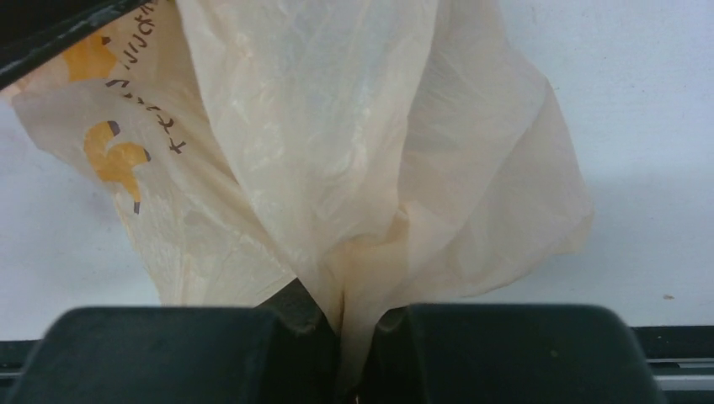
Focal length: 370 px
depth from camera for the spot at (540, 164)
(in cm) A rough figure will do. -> The camera is separated from the spot at (540, 164) by 22 centimeters.
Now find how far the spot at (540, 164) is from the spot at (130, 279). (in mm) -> Taking depth into account, the spot at (130, 279) and the spot at (540, 164) are 289 millimeters apart.
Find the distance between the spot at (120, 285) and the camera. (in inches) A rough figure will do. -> The spot at (120, 285) sits 10 inches from the camera.
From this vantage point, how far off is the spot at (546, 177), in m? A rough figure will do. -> Seen from the camera, the spot at (546, 177) lies at a depth of 0.22 meters.
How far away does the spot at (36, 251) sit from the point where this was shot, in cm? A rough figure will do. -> In camera coordinates, the spot at (36, 251) has a depth of 27 centimeters.
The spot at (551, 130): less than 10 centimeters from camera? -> nope
